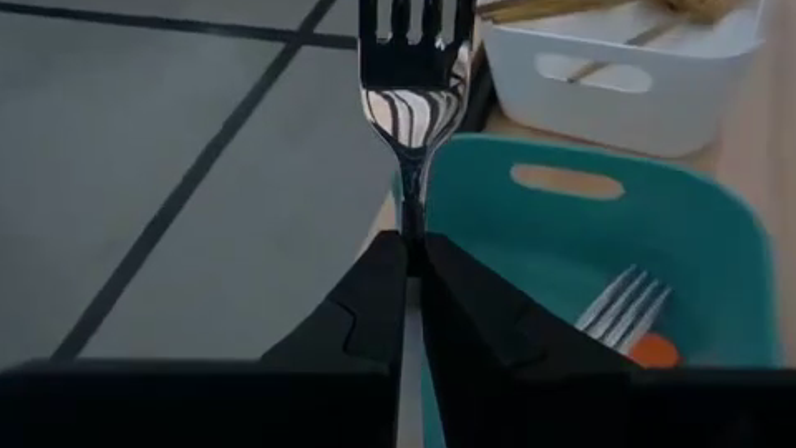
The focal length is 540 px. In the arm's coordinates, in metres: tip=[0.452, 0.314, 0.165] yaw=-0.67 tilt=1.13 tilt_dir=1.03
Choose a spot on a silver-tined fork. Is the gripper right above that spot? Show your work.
Silver-tined fork: at (410, 67)
Where the gripper would land: (421, 263)
Gap right in the image ≈ 0.006 m (as if seen from straight overhead; perspective puts the point's pixel left of the landing spot)
Gap up in the image ≈ 0.026 m
Image right, in the arm's axes = (cos(yaw), sin(yaw)) = (cos(-0.67), sin(-0.67)) = (0.784, -0.621)
Image up, in the arm's axes = (-sin(yaw), cos(yaw)) = (0.621, 0.784)
Move = gap right × image right + gap up × image up = 0.006 × (0.784, -0.621) + 0.026 × (0.621, 0.784) = (0.021, 0.017) m
Target = tip + move = (0.452, 0.314) + (0.021, 0.017) = (0.473, 0.331) m
Distance to move = √(0.021² + 0.017²) = 0.027 m
Lined up (within 0.02 m)? 0.027 ≥ 0.02, so no
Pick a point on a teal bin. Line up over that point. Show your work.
Teal bin: at (700, 221)
Where the gripper would land: (421, 263)
Gap right in the image ≈ 0.096 m
Gap up in the image ≈ 0.070 m
Image right, in the arm's axes = (cos(yaw), sin(yaw)) = (cos(-0.67), sin(-0.67)) = (0.784, -0.621)
Image up, in the arm's axes = (-sin(yaw), cos(yaw)) = (0.621, 0.784)
Move = gap right × image right + gap up × image up = 0.096 × (0.784, -0.621) + 0.070 × (0.621, 0.784) = (0.119, -0.005) m
Target = tip + move = (0.452, 0.314) + (0.119, -0.005) = (0.571, 0.309) m
Distance to move = √(0.119² + (-0.005)²) = 0.119 m
Lined up before the move (within 0.02 m)? 0.119 ≥ 0.02, so no
